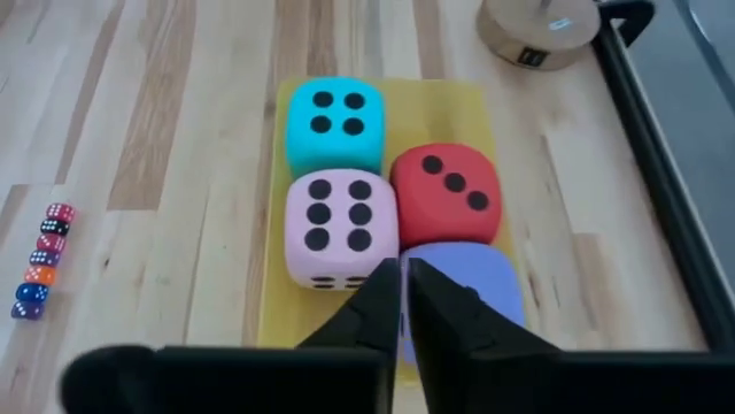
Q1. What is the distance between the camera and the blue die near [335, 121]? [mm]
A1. 296 millimetres

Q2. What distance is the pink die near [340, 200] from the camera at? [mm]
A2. 270 millimetres

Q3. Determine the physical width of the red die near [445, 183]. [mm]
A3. 78 millimetres

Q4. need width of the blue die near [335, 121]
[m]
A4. 0.078 metres

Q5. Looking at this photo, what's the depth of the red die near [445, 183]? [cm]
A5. 28.1 centimetres

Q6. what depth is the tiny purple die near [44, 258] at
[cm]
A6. 30.5 centimetres

